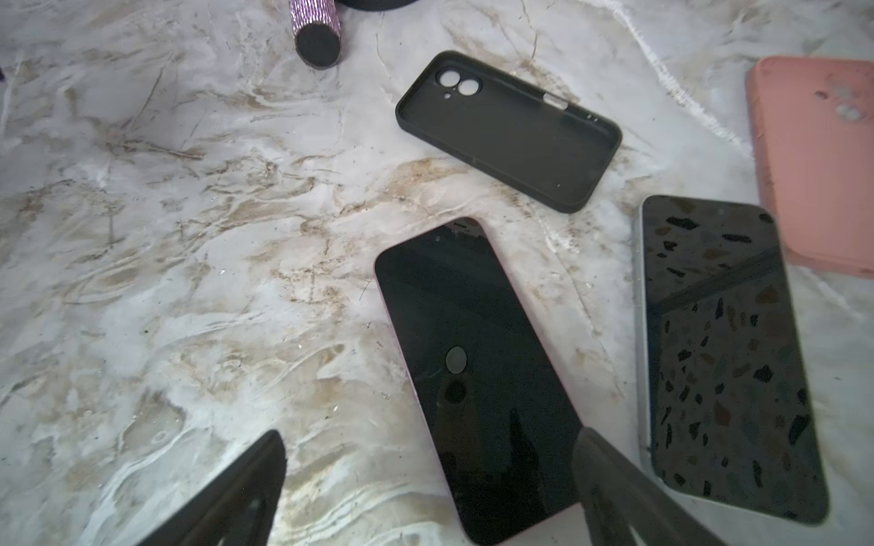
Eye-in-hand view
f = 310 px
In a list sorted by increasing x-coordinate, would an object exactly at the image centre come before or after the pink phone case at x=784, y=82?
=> before
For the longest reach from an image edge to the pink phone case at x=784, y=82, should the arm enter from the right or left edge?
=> left
